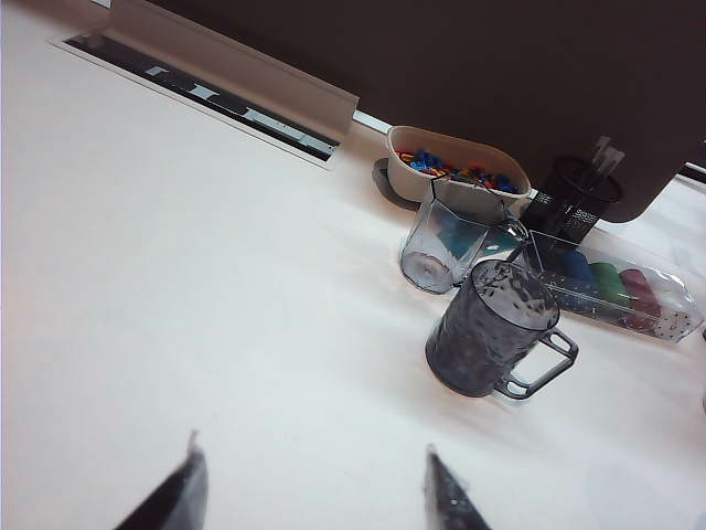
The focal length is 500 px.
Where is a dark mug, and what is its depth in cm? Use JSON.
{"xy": [511, 298], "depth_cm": 44.5}
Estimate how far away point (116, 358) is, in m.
0.362
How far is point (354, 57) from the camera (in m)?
0.676
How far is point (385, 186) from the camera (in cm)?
64.4
